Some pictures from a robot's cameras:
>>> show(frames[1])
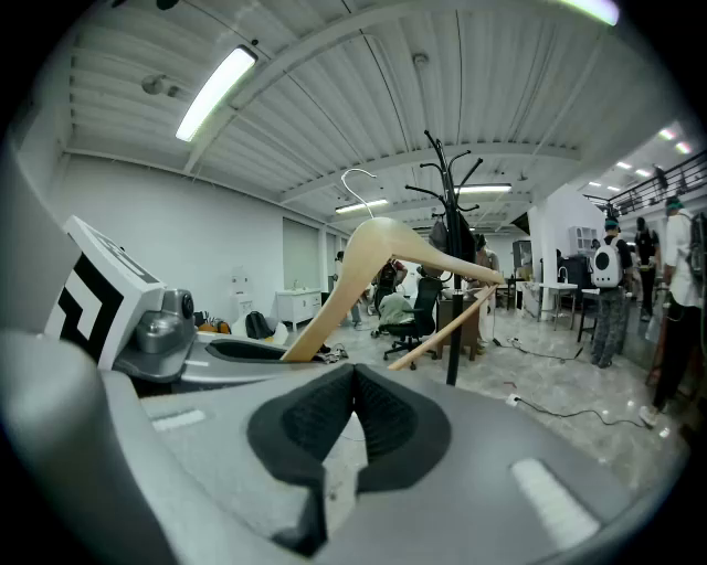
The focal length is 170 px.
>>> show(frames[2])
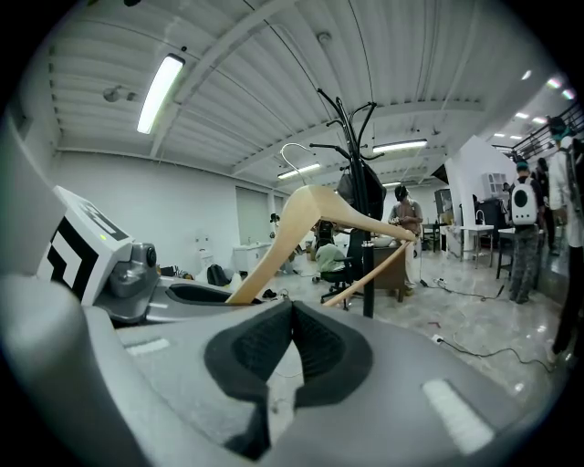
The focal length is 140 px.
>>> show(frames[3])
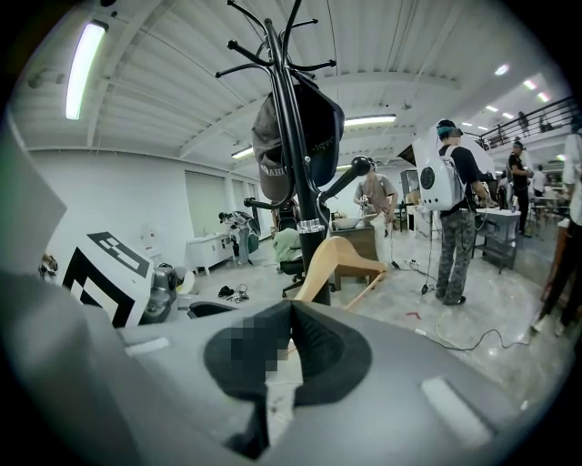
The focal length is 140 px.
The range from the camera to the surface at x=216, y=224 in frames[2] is 3.1 m.
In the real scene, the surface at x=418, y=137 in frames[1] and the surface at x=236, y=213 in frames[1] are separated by 3.3 m, point to point.
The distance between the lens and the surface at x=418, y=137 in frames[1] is 1.8 m.
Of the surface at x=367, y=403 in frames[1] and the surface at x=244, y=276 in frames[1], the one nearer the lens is the surface at x=367, y=403 in frames[1].
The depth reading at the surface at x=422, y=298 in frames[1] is 2.1 m.
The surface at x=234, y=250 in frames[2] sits 3.5 m from the camera.
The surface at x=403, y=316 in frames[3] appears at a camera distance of 1.0 m.
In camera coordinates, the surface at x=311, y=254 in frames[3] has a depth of 0.3 m.
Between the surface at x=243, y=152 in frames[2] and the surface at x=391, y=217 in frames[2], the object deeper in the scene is the surface at x=243, y=152 in frames[2].
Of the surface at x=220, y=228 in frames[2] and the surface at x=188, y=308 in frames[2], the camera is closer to the surface at x=188, y=308 in frames[2].
